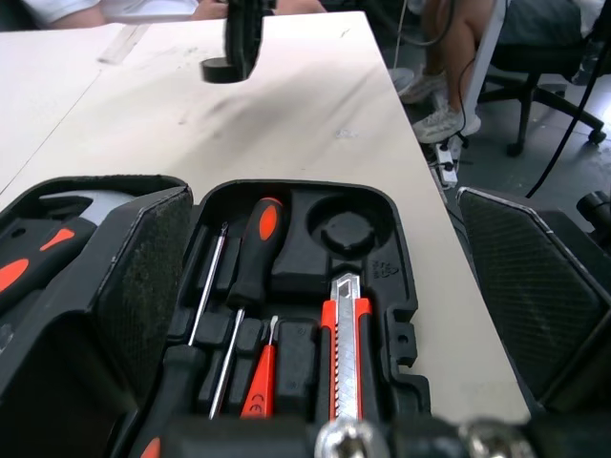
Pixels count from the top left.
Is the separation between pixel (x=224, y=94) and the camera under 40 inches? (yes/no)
yes

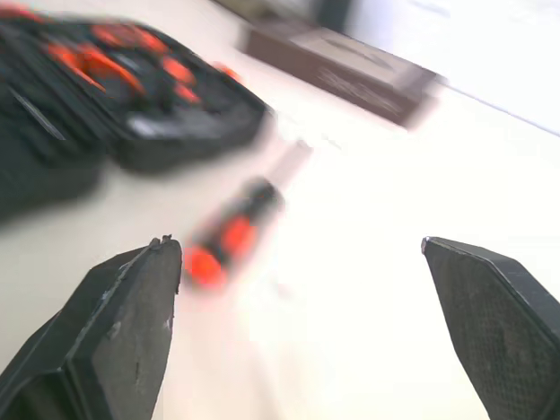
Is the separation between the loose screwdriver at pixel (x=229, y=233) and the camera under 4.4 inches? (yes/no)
no

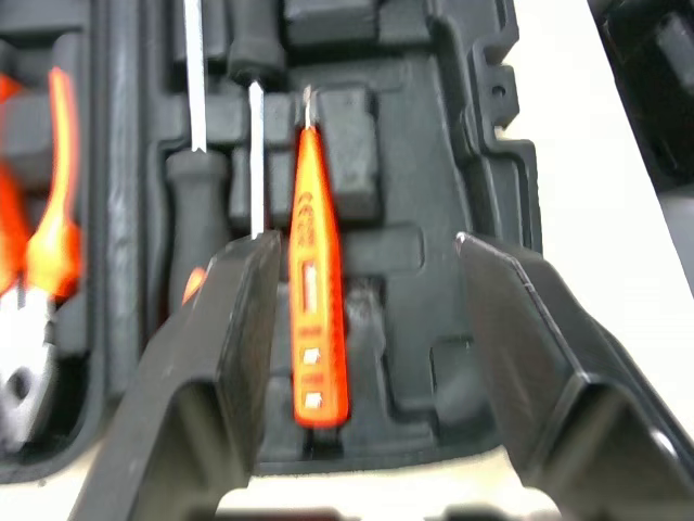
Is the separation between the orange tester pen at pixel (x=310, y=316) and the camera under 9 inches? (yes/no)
yes

